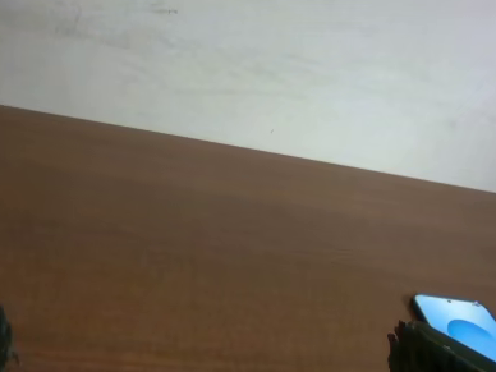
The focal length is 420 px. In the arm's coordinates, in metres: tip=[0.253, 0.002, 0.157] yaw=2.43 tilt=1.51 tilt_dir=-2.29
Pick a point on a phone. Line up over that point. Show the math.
Phone: pixel (459, 318)
Where the gripper would land: below the image
Error right in the image ≈ 0.265 m
Error up in the image ≈ 0.206 m
Image right, in the arm's axes = (cos(yaw), sin(yaw)) = (cos(2.43), sin(2.43)) = (-0.757, 0.653)
Image up, in the arm's axes = (-sin(yaw), cos(yaw)) = (-0.653, -0.757)
Move = error right × image right + error up × image up = 0.265 × (-0.757, 0.653) + 0.206 × (-0.653, -0.757) = (-0.335, 0.017) m
Goal = tip + move = (0.253, 0.002) + (-0.335, 0.017) = (-0.082, 0.019) m
Length of the move = √((-0.335)² + 0.017²) = 0.335 m
Lined up before moving (within 0.02 m)? 0.335 ≥ 0.02, so no
